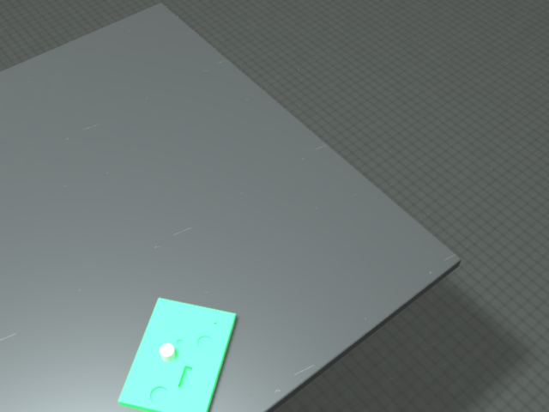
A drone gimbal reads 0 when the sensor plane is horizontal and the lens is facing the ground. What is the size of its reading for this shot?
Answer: 38 deg
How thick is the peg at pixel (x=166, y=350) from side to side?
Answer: 1 in
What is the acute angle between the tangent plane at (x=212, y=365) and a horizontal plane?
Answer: 0 deg
